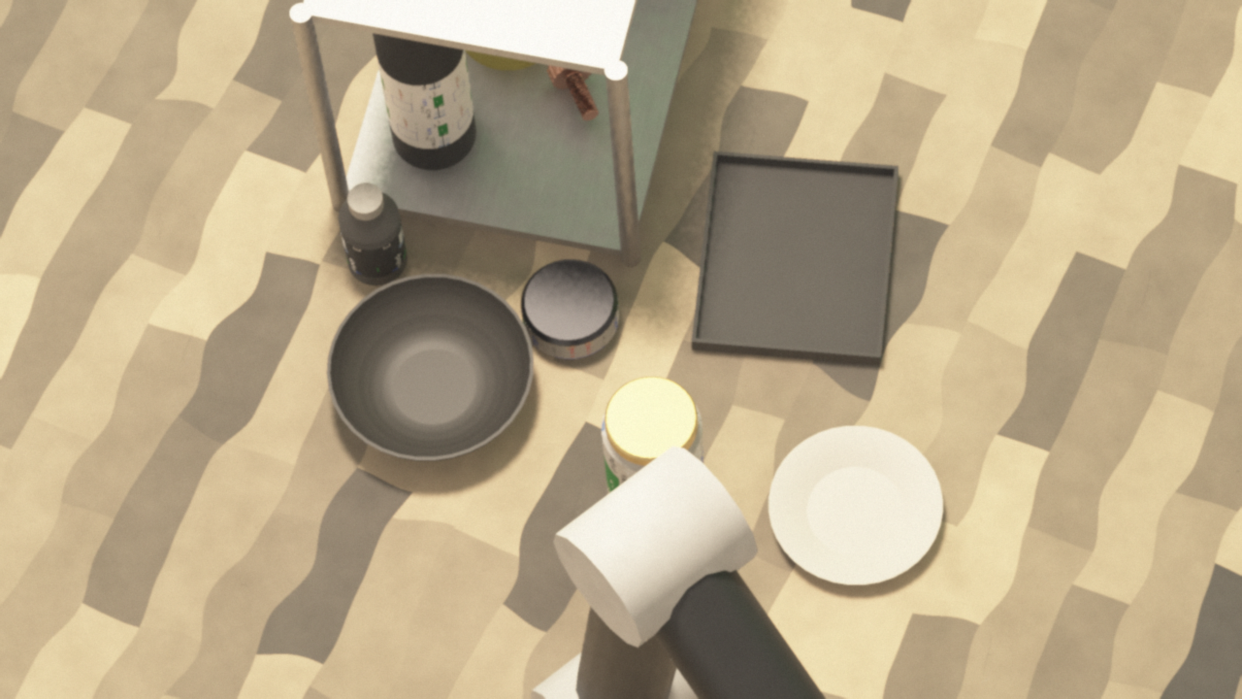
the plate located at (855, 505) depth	3.41m
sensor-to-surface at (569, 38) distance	3.25m
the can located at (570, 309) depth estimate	3.47m
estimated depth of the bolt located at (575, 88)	3.56m
